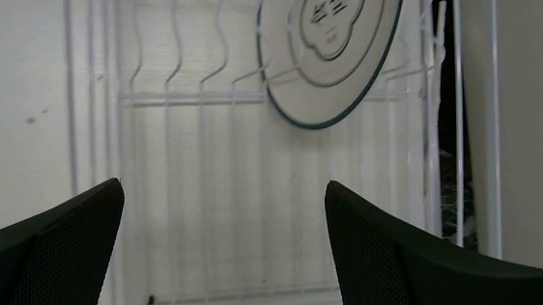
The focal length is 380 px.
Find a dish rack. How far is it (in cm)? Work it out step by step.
Position in the image: (223, 262)
Edges: (70, 141), (435, 128)
Size in the image = √((435 − 70)² + (141 − 128)²) = 365 px
Real size ≈ 36.9 cm
Depth = focal length × real size / size in the image = 380 × 36.9 / 365 = 38.4 cm
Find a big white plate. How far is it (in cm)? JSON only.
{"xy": [328, 15], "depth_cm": 27.3}
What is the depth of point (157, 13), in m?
0.36
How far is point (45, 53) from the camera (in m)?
0.35
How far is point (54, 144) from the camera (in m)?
0.35
